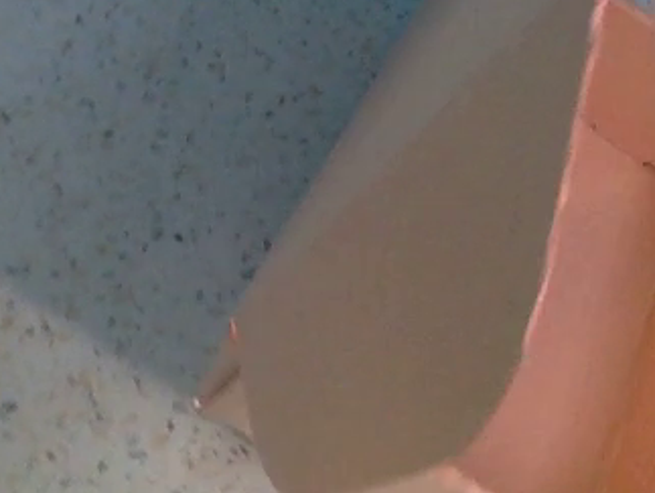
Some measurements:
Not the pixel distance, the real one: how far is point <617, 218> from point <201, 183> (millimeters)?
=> 126 millimeters
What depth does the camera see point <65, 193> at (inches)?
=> 8.1 inches
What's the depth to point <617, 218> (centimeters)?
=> 24.5 centimeters
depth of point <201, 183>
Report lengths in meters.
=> 0.218 meters
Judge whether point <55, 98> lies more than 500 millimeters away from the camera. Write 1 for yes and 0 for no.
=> 0
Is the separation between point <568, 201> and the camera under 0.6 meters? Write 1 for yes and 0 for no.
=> 1
